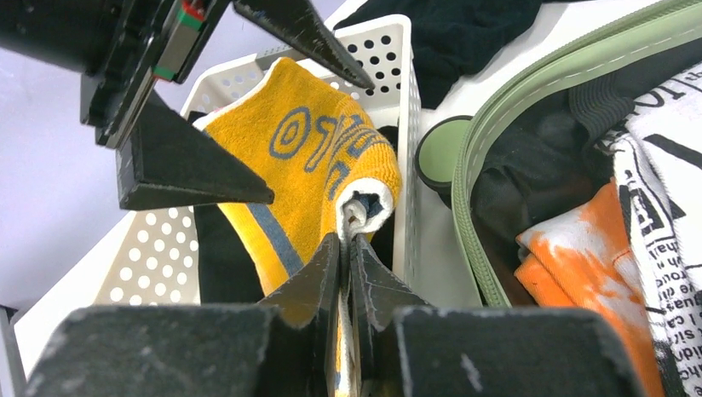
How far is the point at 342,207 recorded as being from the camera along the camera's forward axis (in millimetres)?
136

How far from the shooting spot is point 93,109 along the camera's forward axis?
0.15m

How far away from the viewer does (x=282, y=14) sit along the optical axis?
132 millimetres

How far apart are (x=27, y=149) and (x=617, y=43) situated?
0.50 metres

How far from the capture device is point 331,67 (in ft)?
0.52

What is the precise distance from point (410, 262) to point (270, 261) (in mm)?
97

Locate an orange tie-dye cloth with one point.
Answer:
[578,256]

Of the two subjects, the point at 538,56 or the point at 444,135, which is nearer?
the point at 444,135

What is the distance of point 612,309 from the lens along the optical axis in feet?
0.54

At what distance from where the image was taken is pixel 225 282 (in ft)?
0.88

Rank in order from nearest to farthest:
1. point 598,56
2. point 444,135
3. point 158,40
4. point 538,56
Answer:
point 158,40
point 598,56
point 444,135
point 538,56

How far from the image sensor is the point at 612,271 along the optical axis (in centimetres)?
17.9

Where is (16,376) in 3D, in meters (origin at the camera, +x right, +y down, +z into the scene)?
(-0.314, 0.168, 0.343)

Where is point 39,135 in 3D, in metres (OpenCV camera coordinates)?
(-0.324, -0.066, 0.378)

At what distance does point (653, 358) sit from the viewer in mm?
150

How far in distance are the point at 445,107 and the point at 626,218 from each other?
0.21 meters

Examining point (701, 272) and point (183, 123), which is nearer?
point (701, 272)

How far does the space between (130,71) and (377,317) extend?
0.420ft
